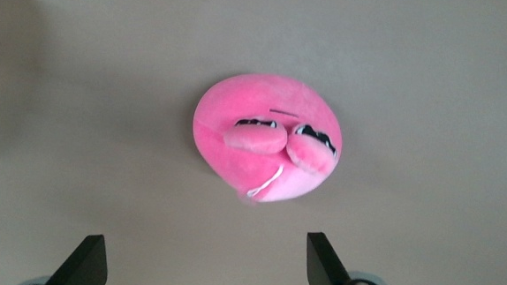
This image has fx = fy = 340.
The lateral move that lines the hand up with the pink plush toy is five centimetres right.
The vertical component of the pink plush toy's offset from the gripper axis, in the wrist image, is two centimetres up.
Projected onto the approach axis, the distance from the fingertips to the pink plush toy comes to seventeen centimetres.
